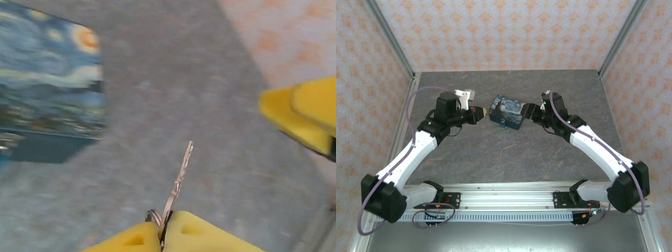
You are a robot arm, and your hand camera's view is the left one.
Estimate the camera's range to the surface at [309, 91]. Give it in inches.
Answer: roughly 7.2 in
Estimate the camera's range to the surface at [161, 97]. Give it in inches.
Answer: roughly 20.0 in
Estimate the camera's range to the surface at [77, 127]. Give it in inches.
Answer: roughly 11.8 in
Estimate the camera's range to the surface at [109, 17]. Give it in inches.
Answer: roughly 19.9 in
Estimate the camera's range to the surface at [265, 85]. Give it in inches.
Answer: roughly 29.2 in
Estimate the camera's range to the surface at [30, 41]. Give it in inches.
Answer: roughly 12.0 in
